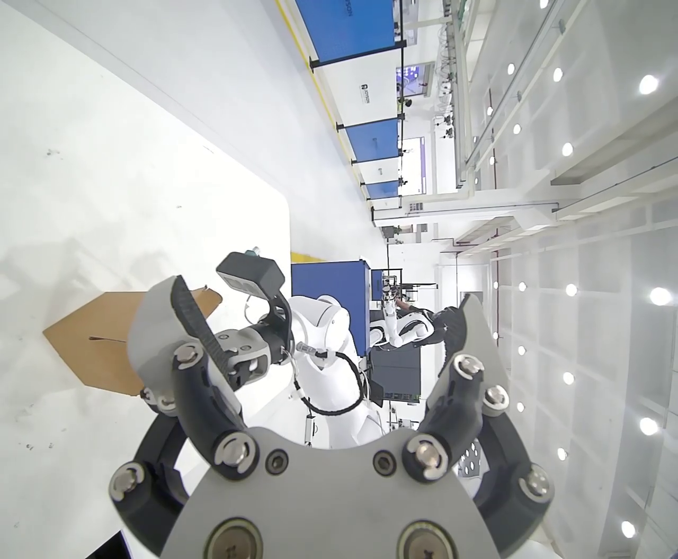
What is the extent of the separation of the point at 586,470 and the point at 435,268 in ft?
17.951

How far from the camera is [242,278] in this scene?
0.242 metres

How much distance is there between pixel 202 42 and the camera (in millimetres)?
1319

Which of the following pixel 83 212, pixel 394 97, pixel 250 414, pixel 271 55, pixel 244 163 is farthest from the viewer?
pixel 394 97

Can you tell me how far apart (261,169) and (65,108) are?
1.906 m

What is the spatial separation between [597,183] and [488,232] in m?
2.545

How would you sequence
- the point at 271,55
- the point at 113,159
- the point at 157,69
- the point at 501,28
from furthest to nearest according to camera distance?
the point at 501,28
the point at 271,55
the point at 157,69
the point at 113,159

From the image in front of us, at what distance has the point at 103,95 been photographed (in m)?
0.293

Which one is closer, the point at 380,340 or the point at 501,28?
the point at 380,340

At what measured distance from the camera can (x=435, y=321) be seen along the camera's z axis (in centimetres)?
246.5

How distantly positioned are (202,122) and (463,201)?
5.986 meters

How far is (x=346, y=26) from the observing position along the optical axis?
8.305 feet

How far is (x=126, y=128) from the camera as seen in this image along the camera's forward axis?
1.067ft

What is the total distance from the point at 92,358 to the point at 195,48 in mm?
1780

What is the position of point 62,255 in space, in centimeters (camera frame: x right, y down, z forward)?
(-29.3, -3.3, 25.9)

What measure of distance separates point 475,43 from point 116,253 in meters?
9.342

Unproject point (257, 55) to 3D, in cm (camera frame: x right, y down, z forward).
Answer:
(-56.5, -180.0, 187.8)

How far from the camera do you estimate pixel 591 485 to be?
430.7 centimetres

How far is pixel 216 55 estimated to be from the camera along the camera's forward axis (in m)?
1.443

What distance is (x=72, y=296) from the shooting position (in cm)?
26.8

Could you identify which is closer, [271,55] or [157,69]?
[157,69]

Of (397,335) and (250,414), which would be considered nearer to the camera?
(250,414)

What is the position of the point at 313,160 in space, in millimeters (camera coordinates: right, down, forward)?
(-208, -1569, 3123)
